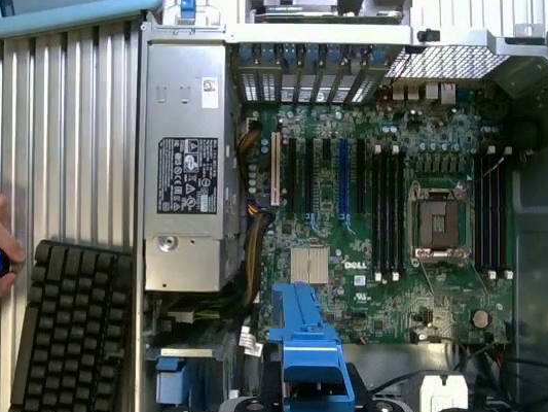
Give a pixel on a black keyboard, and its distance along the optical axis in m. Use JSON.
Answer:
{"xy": [68, 347], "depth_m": 0.465}

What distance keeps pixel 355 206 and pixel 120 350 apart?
326 millimetres

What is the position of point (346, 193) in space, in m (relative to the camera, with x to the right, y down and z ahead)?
(0.087, -0.015, 0.481)

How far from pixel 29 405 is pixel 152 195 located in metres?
0.328

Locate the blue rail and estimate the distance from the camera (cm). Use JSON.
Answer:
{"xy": [308, 378], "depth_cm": 10.3}

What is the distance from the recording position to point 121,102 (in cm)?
51.2

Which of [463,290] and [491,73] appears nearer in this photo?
[491,73]

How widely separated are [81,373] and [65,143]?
28.0cm

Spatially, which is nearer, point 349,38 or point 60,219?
point 349,38

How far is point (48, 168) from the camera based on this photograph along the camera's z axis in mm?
511

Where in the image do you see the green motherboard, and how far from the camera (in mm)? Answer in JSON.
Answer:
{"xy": [392, 225], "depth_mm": 483}

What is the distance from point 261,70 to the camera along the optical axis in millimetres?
393

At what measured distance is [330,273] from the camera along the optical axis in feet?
1.577

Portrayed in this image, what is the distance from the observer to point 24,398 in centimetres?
46.7

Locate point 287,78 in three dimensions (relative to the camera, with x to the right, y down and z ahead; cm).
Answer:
(1.4, -13.0, 41.8)

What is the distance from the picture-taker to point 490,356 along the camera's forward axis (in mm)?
482

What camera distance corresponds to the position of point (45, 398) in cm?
46.3

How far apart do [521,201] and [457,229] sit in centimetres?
8.3

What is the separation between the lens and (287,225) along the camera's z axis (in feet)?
1.589

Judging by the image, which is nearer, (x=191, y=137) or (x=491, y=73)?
(x=191, y=137)
